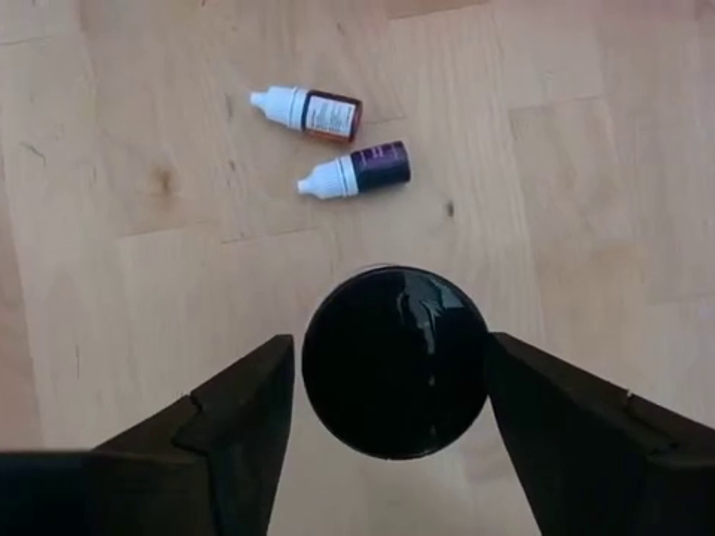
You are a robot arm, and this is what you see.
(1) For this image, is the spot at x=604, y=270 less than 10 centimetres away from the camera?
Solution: no
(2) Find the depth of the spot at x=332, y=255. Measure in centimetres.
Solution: 21.9 centimetres
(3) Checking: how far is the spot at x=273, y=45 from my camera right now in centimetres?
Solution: 21.9 centimetres
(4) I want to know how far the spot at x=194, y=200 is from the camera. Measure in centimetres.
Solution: 21.7 centimetres
